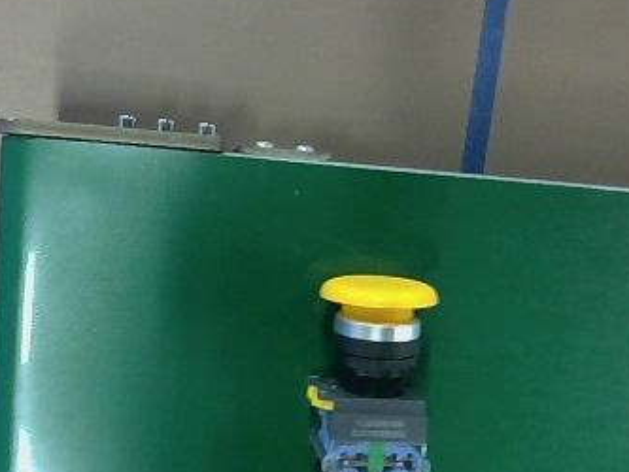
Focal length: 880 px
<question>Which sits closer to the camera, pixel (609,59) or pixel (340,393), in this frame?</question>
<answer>pixel (340,393)</answer>
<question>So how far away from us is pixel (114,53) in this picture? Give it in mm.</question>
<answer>374</answer>
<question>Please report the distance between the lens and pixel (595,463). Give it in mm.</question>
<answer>344</answer>
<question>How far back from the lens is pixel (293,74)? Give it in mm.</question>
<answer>386</answer>
